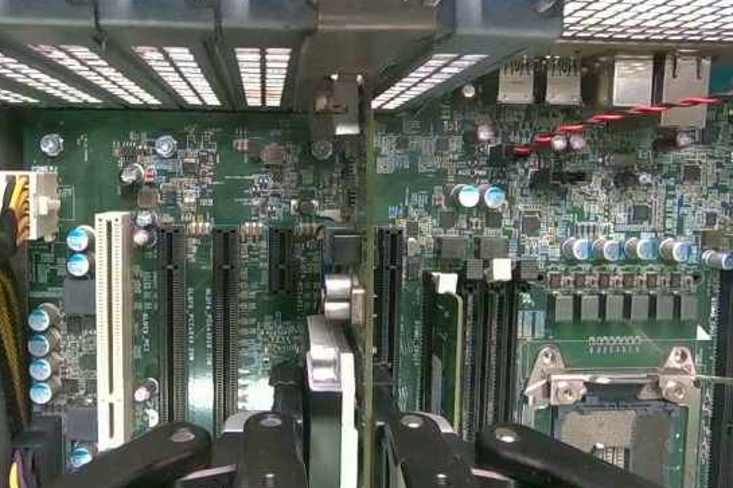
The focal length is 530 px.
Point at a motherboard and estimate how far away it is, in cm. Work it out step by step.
Location: (573, 238)
Endpoints: (30, 278), (716, 302)
Size in the image = √((716 − 30)² + (302 − 278)²) = 686 px
Actual size ≈ 27.2 cm
Distance = focal length × actual size / size in the image = 530 × 27.2 / 686 = 21.0 cm
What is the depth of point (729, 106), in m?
0.211
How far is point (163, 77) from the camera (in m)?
0.138
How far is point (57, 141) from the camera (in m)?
0.194
